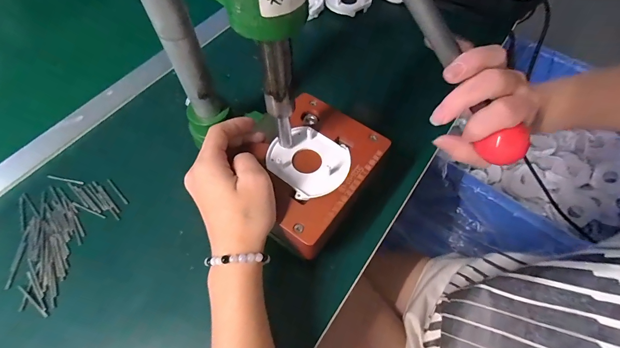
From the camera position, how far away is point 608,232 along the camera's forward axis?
634 mm

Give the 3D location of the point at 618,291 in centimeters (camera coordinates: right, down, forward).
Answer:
(19.8, 7.5, 19.8)

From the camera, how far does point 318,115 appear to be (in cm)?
28.9

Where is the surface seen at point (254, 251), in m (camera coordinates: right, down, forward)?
(-0.039, 0.054, 0.214)

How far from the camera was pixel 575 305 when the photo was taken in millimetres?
220

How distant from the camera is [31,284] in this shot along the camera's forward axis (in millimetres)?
277

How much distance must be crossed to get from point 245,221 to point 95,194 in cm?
21.1

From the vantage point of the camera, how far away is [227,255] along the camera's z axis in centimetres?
21.0

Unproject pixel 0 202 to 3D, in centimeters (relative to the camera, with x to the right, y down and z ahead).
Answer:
(-32.0, 2.9, 31.9)

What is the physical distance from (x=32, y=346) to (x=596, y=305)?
429mm

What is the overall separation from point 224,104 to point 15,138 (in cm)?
32.5

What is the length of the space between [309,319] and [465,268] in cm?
23.7

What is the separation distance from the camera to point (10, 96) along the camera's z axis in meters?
0.42

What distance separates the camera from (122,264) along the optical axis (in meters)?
0.29

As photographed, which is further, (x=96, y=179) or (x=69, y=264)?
(x=96, y=179)

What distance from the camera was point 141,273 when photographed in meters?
0.29

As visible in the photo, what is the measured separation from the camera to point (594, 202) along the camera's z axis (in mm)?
643

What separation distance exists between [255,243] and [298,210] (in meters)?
0.04

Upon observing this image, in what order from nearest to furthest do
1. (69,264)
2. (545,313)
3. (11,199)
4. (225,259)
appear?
(225,259) → (545,313) → (69,264) → (11,199)

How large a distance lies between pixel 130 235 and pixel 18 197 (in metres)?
0.14

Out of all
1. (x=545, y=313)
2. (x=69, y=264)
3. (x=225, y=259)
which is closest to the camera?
(x=225, y=259)

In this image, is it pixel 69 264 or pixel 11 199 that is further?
pixel 11 199

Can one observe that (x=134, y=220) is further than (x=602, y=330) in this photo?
Yes
